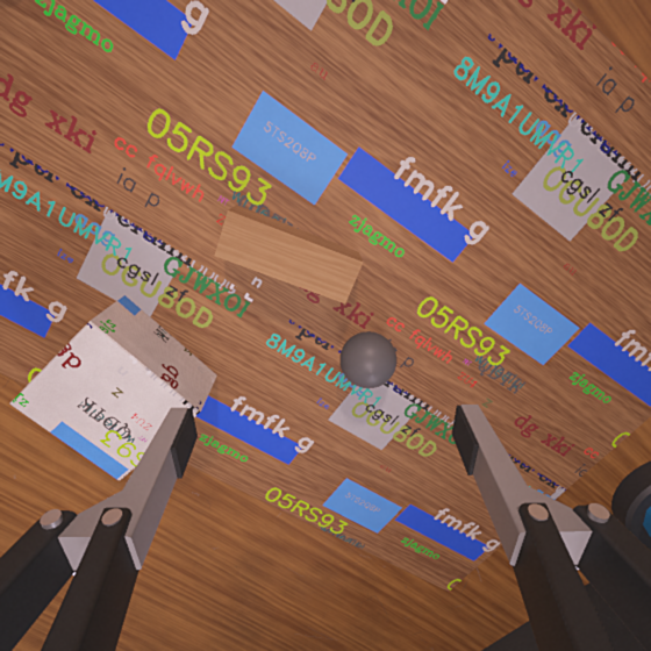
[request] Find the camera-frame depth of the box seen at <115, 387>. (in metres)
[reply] 0.264 meters.
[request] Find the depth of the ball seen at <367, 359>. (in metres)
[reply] 0.272 meters.
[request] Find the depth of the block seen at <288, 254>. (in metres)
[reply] 0.255 meters.
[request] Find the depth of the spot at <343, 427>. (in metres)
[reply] 0.338 meters.
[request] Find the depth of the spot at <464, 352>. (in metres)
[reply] 0.314 meters.
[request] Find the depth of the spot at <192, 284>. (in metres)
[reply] 0.290 meters.
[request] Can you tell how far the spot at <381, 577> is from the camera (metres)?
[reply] 0.409 meters.
